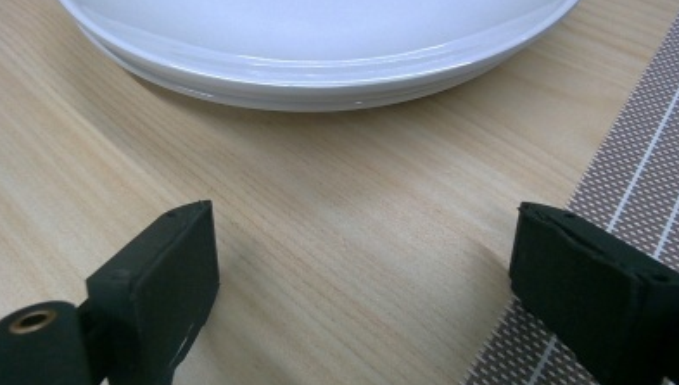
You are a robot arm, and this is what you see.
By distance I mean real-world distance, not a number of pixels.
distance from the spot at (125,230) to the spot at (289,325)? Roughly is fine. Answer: ~2 inches
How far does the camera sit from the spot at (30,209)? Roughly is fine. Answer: ~4 inches
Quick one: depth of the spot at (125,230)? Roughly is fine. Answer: ~4 inches
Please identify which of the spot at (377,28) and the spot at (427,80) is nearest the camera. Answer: The spot at (427,80)
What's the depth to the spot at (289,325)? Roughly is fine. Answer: ~4 inches
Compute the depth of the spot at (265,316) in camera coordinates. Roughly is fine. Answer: ~4 inches
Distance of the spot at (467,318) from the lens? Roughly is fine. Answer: ~4 inches
